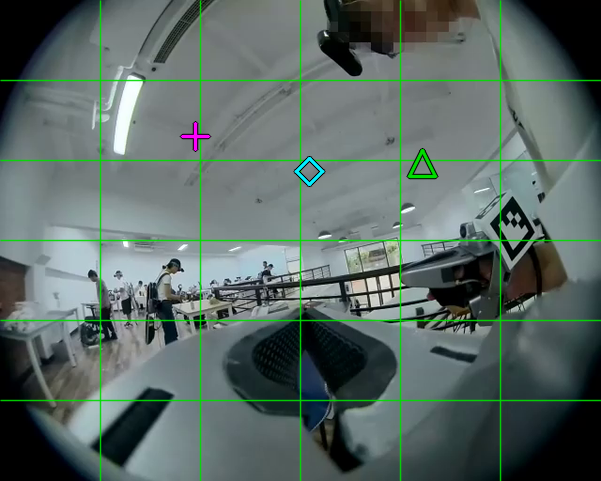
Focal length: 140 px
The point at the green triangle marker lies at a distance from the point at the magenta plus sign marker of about 5.91 m.
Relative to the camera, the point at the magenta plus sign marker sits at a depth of 1.73 m.
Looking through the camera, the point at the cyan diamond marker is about 3.70 m away.
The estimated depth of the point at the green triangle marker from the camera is 3.40 m.
